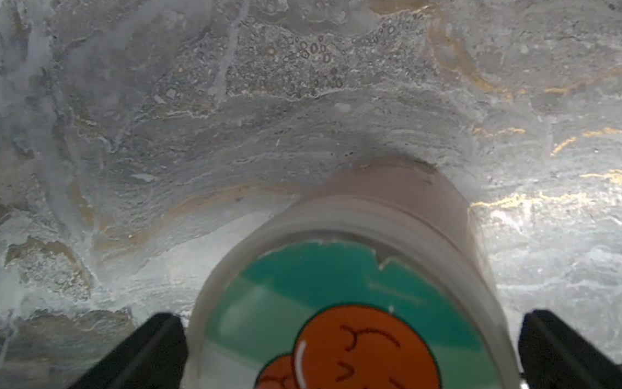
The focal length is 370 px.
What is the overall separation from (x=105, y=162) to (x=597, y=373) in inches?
8.32

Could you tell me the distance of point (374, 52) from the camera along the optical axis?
15.5 centimetres

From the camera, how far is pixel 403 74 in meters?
0.154

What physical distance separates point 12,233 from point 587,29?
0.987ft

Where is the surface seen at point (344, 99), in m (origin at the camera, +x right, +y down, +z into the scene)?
(0.016, -0.041, 0.163)

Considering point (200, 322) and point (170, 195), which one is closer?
point (200, 322)

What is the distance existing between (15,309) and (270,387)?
0.208 meters

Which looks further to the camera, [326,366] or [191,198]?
[191,198]

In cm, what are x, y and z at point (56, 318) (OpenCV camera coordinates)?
(-13.7, 6.0, 23.4)

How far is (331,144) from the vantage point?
170 millimetres

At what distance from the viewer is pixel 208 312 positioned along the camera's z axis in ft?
0.330

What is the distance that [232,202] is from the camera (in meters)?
0.190

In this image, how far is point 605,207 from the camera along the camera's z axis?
0.148 metres

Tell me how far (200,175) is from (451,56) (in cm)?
13.1

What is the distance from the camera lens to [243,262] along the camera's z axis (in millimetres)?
95

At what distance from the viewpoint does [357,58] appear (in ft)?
0.515

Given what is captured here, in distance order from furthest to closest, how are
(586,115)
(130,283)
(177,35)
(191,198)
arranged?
(130,283) → (191,198) → (177,35) → (586,115)

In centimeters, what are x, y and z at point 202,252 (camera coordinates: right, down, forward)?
(-5.3, 2.5, 20.1)

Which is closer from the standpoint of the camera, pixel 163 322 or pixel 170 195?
pixel 163 322

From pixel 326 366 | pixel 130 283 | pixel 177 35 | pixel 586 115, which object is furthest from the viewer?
pixel 130 283

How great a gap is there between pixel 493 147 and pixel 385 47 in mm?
63

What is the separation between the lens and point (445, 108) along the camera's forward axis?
0.153 meters

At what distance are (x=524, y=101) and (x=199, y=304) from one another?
141mm
